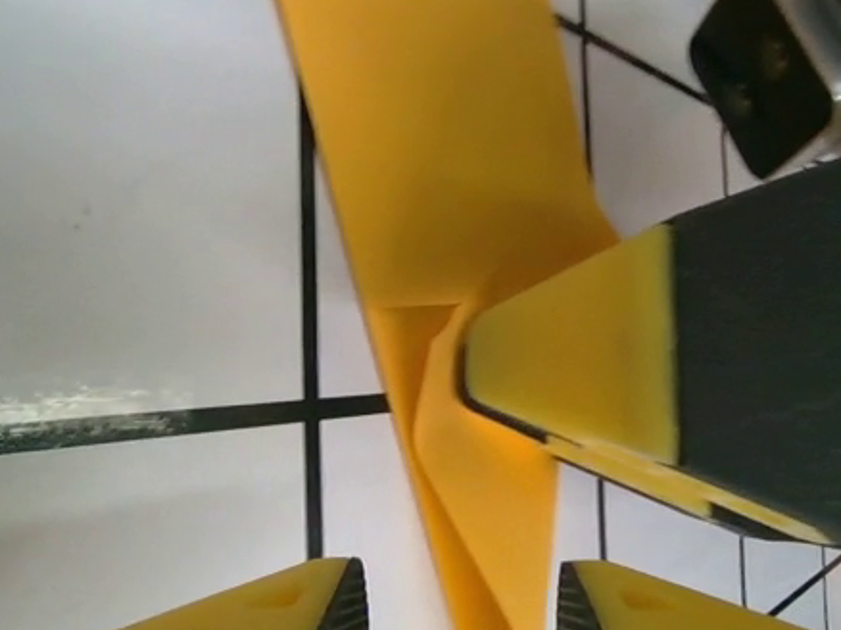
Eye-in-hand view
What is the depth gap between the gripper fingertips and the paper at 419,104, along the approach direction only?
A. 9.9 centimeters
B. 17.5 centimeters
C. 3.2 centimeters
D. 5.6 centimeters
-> A
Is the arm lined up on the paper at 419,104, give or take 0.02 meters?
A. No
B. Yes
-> A
